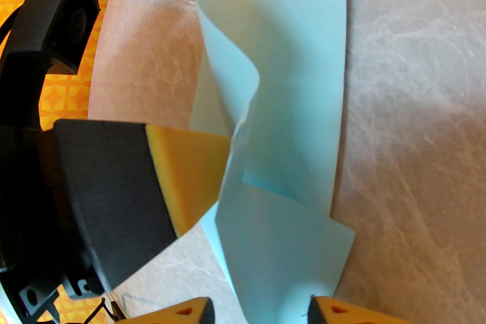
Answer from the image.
forward gap from the gripper tips along the gripper's axis to the paper at (270,81) (centimeters): 5.7
the paper at (270,81) vertical displacement from TCP boresight, wrist camera (centimeters; use signs: + is up): +6.6
L/R offset from the gripper to the paper at (270,81) (centimeters; positive means right): +0.5
